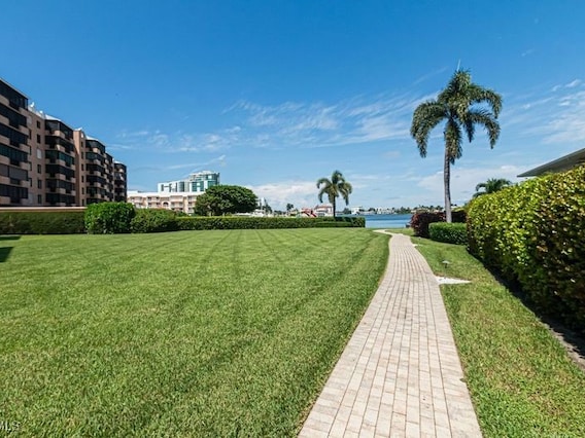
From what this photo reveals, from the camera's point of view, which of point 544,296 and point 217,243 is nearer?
point 544,296

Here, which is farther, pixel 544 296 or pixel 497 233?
pixel 497 233

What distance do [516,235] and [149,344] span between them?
23.0ft

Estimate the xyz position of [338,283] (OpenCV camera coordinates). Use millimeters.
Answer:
(1087, 1559, 7529)

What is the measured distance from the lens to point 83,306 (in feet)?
17.6

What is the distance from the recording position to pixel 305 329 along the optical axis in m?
4.57

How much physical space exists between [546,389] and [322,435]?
2363 millimetres

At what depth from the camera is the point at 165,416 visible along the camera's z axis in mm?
2524

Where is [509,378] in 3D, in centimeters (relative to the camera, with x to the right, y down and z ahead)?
(226, 168, 335)

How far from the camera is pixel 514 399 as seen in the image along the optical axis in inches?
117

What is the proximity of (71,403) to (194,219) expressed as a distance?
33908 millimetres

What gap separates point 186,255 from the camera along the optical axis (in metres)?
11.8

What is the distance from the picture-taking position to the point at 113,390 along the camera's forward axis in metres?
2.87

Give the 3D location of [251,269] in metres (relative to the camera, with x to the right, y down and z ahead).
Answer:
(-1.22, 1.50, 9.05)

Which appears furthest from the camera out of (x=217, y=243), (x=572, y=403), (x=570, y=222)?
(x=217, y=243)

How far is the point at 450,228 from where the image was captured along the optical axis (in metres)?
17.5

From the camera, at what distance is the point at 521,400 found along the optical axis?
116 inches

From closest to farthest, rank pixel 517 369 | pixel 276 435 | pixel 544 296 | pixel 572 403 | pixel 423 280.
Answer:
pixel 276 435, pixel 572 403, pixel 517 369, pixel 544 296, pixel 423 280

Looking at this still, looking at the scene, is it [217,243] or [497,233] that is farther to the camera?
[217,243]

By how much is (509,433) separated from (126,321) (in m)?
4.86

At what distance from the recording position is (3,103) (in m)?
34.2

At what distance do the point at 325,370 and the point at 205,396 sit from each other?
1.33m

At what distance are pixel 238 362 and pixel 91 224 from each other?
88.7 feet
